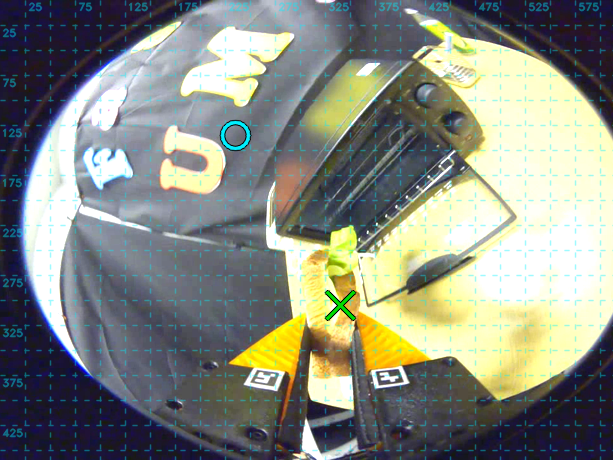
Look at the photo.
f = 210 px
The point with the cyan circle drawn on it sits 64.0 centimetres from the camera.
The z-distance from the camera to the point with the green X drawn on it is 11.9 centimetres.
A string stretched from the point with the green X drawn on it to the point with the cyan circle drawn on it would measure 74.1 centimetres.
